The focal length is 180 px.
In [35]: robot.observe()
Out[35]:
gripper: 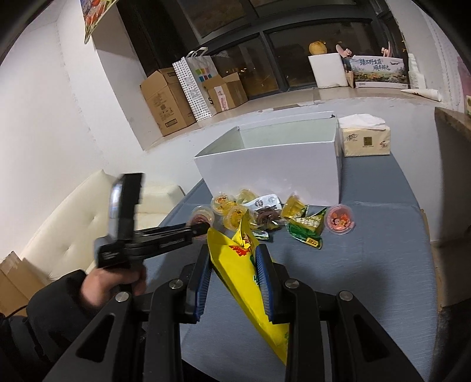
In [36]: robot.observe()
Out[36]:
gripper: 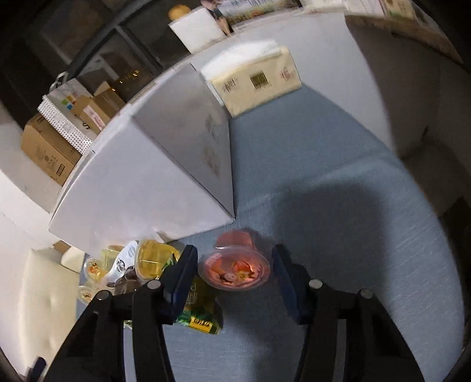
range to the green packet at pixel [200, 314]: 110 millimetres
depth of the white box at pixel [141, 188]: 109 millimetres
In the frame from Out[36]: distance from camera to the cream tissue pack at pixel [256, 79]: 220 millimetres
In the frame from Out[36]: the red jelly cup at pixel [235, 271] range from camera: 110 millimetres
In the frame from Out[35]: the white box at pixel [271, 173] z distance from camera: 304 millimetres
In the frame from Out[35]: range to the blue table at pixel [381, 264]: 165 millimetres
